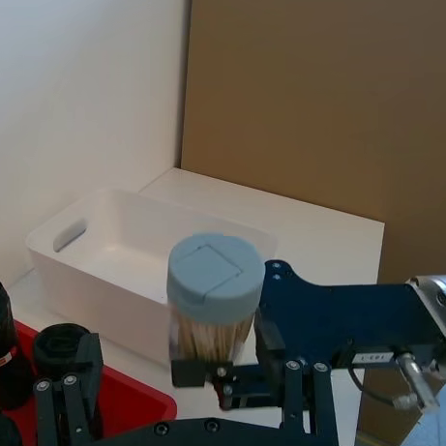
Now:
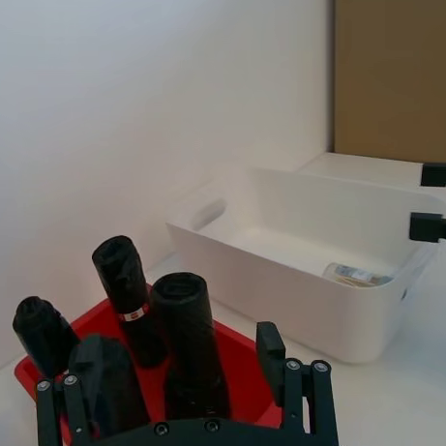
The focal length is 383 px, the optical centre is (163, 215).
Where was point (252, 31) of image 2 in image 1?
[118, 51]
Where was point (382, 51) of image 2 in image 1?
[225, 88]
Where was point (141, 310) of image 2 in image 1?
[9, 354]
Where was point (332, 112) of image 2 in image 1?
[180, 131]
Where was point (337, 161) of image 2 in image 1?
[183, 177]
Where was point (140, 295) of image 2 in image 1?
[9, 339]
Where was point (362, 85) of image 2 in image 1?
[207, 113]
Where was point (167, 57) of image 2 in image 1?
[35, 69]
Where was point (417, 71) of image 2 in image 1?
[250, 110]
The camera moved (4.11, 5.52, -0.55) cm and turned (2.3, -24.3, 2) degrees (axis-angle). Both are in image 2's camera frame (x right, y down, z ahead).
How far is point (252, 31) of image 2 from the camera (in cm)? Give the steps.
Same point in image 1: (118, 51)
Lens distortion: small
Without the rotation = (118, 51) rotated by (-2.3, 24.3, -2) degrees = (278, 62)
Shift in y = 62 - 31 = 31 px
Pixels from centre = 62 - 215 = -153 px
Depth = (focal length * move down - pixels from centre * move ahead) / shift = (383 * 5.52 - (-153) * (-0.55)) / 31 = (2114.16 - 84.15) / 31 = 2030.01 / 31 = 65.5 cm
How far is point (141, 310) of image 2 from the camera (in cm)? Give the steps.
Same point in image 1: (9, 354)
Lens distortion: small
Without the rotation = (9, 354) rotated by (-2.3, 24.3, -2) degrees = (183, 364)
Shift in y = 364 - 310 = 54 px
Pixels from centre = 364 - 215 = 149 px
Depth = (focal length * move down - pixels from centre * move ahead) / shift = (383 * 5.52 - 149 * (-0.55)) / 54 = (2114.16 - (-81.95)) / 54 = 2196.11 / 54 = 40.7 cm
